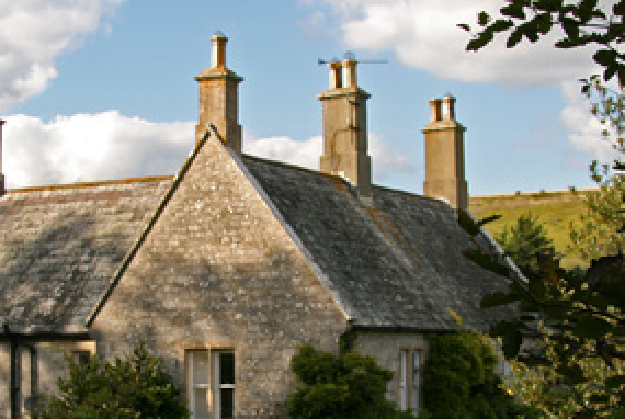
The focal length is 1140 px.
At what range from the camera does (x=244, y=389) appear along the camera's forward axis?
21675 mm

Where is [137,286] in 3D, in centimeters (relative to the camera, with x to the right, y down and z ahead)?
(-356, 155, 2294)

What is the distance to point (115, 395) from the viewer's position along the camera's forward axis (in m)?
21.4

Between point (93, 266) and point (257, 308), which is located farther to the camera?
point (93, 266)

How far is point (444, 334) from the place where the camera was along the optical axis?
2377cm

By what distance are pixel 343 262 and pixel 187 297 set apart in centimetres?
322

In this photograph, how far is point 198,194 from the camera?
23.0 m

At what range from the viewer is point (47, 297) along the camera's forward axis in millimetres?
25499

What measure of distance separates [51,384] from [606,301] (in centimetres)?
2292

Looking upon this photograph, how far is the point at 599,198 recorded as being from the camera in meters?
15.9

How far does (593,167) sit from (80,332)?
42.8ft

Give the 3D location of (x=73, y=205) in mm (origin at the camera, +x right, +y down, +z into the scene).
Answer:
(-5923, -115, 28102)

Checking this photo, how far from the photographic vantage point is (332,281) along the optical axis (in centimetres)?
2163

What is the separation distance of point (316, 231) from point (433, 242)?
591cm

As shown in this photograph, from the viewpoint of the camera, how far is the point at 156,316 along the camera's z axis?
22559 millimetres

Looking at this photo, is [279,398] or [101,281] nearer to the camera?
[279,398]

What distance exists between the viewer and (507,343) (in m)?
2.91

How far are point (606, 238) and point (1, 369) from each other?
1550cm

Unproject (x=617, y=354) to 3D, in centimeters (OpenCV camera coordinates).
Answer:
(82, 39, 309)

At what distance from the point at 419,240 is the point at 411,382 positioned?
5.61 metres

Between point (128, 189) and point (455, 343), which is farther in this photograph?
point (128, 189)
